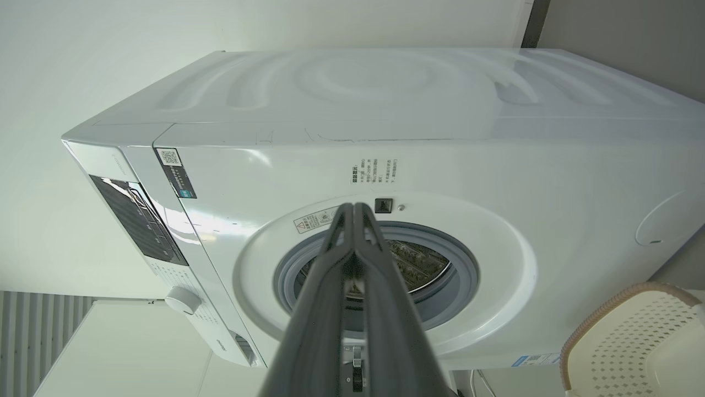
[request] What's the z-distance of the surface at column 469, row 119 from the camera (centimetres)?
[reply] 30.5cm
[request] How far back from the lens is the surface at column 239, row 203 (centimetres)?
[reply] 31.5cm
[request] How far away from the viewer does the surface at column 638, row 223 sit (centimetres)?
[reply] 33.8cm
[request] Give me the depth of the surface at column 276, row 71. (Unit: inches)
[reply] 19.2in
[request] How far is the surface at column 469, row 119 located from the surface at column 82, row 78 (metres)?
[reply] 1.108m
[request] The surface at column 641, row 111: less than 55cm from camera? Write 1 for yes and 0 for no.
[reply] 1
